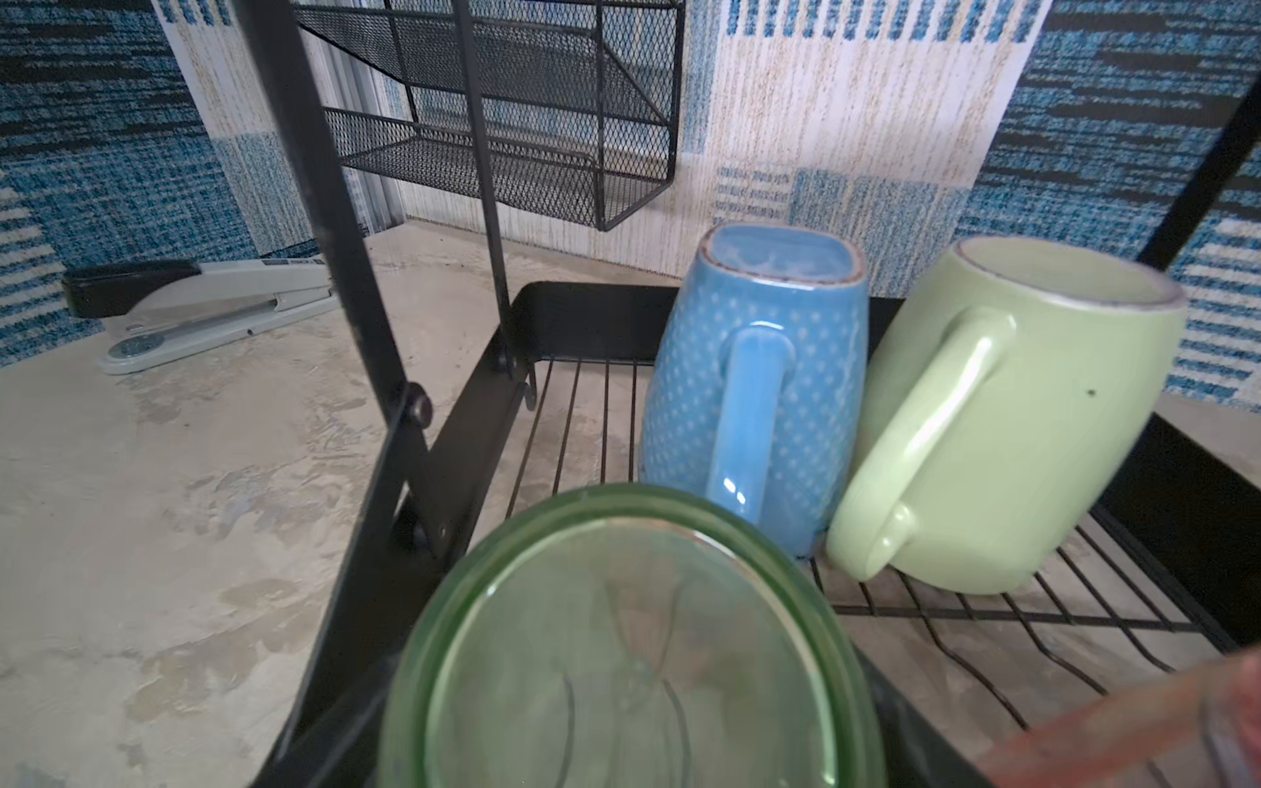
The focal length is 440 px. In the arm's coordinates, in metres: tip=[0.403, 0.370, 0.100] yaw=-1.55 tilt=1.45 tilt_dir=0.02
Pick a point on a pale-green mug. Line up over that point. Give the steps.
Pale-green mug: pixel (1022, 359)
Spot straight below the gripper: below the picture
Gap right in the picture ≈ 0.113 m
Gap up in the picture ≈ 0.061 m
Picture right, in the arm's axes = (cos(yaw), sin(yaw)) = (cos(-1.55), sin(-1.55)) = (0.021, -1.000)
Picture up, in the arm's axes = (-sin(yaw), cos(yaw)) = (1.000, 0.021)
Move = gap right * picture right + gap up * picture up = 0.113 * (0.021, -1.000) + 0.061 * (1.000, 0.021) = (0.063, -0.112) m
New position = tip + move = (0.403, 0.370) + (0.063, -0.112) = (0.466, 0.258) m
Distance to move = sqrt(0.063^2 + (-0.112)^2) = 0.129 m
Lined up to begin with (within 0.02 m)? 0.129 >= 0.02, so no
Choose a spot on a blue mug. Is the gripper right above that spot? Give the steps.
Blue mug: pixel (755, 392)
Spot straight below the gripper: below the picture
Gap right in the picture ≈ 0.034 m
Gap up in the picture ≈ 0.048 m
Picture right, in the arm's axes = (cos(yaw), sin(yaw)) = (cos(-1.55), sin(-1.55)) = (0.021, -1.000)
Picture up, in the arm's axes = (-sin(yaw), cos(yaw)) = (1.000, 0.021)
Move = gap right * picture right + gap up * picture up = 0.034 * (0.021, -1.000) + 0.048 * (1.000, 0.021) = (0.049, -0.033) m
New position = tip + move = (0.403, 0.370) + (0.049, -0.033) = (0.452, 0.337) m
Distance to move = sqrt(0.049^2 + (-0.033)^2) = 0.059 m
Lined up (within 0.02 m)? 0.059 >= 0.02, so no
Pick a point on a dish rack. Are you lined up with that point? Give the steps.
Dish rack: pixel (580, 64)
Spot straight below the gripper: below the picture
Gap right in the picture ≈ -0.044 m
Gap up in the picture ≈ 0.419 m
Picture right, in the arm's axes = (cos(yaw), sin(yaw)) = (cos(-1.55), sin(-1.55)) = (0.021, -1.000)
Picture up, in the arm's axes = (-sin(yaw), cos(yaw)) = (1.000, 0.021)
Move = gap right * picture right + gap up * picture up = -0.044 * (0.021, -1.000) + 0.419 * (1.000, 0.021) = (0.418, 0.053) m
New position = tip + move = (0.403, 0.370) + (0.418, 0.053) = (0.821, 0.423) m
Distance to move = sqrt(0.418^2 + 0.053^2) = 0.421 m
Lined up (within 0.02 m)? 0.421 >= 0.02, so no
